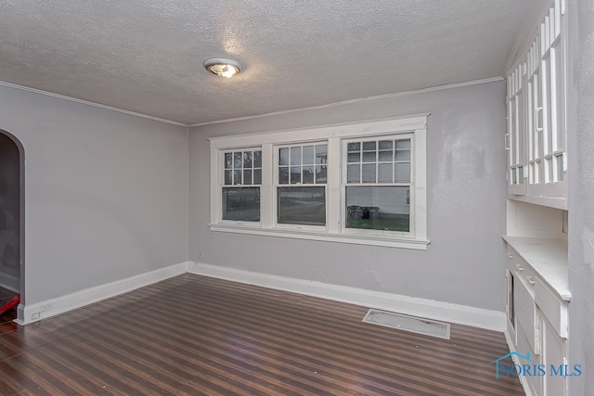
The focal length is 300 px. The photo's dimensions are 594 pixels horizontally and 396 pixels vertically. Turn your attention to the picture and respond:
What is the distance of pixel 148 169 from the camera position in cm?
470

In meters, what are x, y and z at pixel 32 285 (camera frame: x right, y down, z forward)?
(-3.01, 0.99, 3.43)

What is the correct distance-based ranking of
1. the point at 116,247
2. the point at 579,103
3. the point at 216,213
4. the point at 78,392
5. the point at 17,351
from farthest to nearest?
the point at 216,213 > the point at 116,247 > the point at 17,351 > the point at 78,392 > the point at 579,103

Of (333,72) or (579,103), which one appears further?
(333,72)

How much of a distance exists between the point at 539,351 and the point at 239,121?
439 centimetres

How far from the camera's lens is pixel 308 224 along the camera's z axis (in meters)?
4.42

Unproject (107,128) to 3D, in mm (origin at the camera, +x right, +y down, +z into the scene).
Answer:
(-2607, -956, 4156)

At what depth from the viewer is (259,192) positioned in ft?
15.9

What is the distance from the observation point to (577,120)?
4.41 feet

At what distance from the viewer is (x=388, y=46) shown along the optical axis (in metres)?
2.46

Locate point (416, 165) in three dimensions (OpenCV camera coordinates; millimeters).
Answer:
(1399, -381, 3549)

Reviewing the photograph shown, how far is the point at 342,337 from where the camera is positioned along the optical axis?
3045mm

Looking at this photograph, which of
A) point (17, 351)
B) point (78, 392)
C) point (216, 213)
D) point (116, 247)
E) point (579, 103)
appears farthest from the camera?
point (216, 213)

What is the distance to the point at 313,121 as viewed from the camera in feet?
13.8

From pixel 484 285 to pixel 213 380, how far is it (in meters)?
2.85

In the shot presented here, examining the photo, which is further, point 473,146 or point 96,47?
point 473,146

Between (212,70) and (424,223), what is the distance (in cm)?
281

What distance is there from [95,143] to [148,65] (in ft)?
6.13

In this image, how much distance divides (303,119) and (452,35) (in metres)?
2.27

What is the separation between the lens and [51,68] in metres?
2.84

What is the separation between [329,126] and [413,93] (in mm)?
1086

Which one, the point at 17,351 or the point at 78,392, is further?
the point at 17,351

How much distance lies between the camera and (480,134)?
3.24 metres
